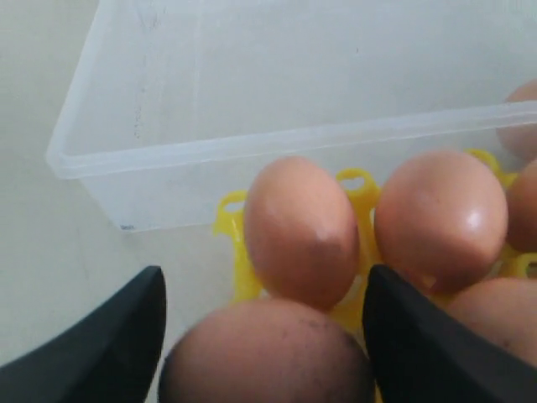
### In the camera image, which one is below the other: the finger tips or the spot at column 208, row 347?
The spot at column 208, row 347

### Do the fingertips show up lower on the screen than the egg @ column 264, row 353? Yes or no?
No

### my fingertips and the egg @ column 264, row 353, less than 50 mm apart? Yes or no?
Yes

